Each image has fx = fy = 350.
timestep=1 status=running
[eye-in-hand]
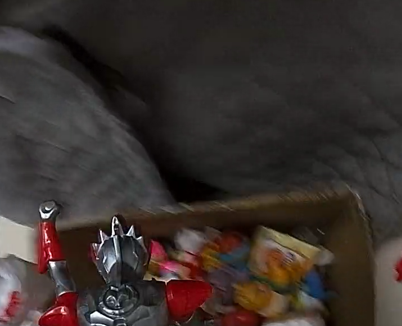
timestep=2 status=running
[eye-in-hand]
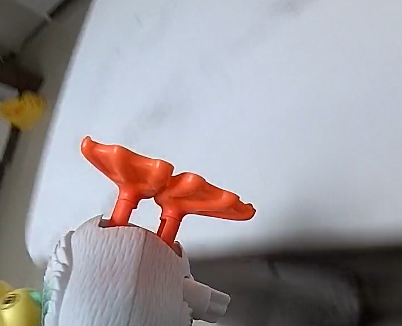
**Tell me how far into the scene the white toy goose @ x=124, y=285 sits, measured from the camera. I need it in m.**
0.094 meters

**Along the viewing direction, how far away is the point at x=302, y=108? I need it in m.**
0.236 meters

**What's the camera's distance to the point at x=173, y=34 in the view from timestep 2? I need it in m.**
0.381 meters

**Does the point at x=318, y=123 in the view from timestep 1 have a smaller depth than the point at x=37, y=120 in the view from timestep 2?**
yep

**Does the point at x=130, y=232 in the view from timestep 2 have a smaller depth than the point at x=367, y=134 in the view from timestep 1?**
yep

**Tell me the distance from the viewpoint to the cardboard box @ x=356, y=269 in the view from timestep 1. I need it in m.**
0.361 meters

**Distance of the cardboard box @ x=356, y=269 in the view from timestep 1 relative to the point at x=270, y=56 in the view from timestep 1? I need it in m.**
0.276 meters

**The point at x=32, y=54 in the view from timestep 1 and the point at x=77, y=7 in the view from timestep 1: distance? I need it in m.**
0.036 meters

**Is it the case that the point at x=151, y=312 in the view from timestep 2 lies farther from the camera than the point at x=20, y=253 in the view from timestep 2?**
nope

